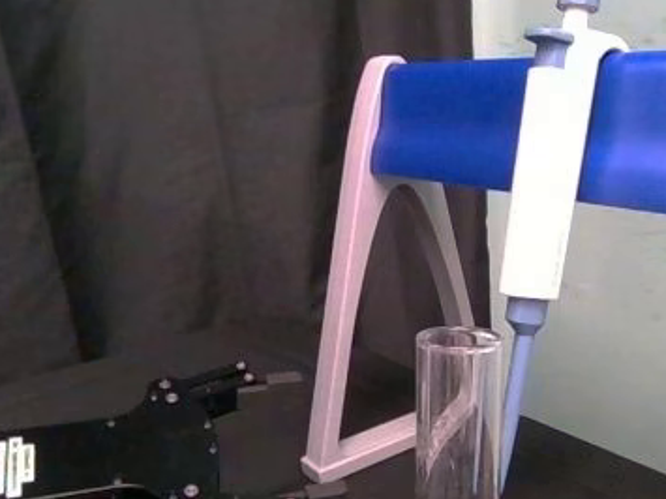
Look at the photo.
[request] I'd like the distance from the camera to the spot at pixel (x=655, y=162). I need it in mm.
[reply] 306 mm
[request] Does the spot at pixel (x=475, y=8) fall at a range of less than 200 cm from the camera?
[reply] Yes
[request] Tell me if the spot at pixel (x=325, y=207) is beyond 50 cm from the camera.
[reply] Yes
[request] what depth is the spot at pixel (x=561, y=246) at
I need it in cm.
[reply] 32.7 cm
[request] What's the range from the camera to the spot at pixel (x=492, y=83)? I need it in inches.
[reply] 15.2 in
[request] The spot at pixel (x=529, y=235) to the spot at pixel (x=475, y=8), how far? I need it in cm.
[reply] 63.3 cm
